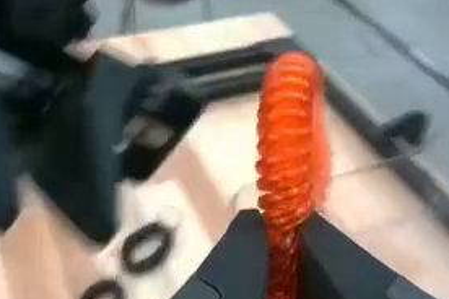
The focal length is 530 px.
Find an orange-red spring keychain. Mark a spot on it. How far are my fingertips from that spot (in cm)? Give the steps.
Where the fingertips would meet: pixel (280, 228), depth: about 10.9 cm
Orange-red spring keychain: pixel (293, 166), depth: about 9.9 cm
Ahead = object depth - fingertip depth = 9.9 - 10.9 = -1.0 cm
Right of the fingertips: about 0.2 cm
Down from the fingertips: about -1.3 cm
Straight-line distance = sqrt(ahead^2 + right^2 + down^2) = sqrt((-1.0)^2 + 0.2^2 + (-1.3)^2) = 1.7 cm
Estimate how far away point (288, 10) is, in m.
2.684
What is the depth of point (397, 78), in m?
2.306
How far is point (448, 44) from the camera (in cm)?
256.8
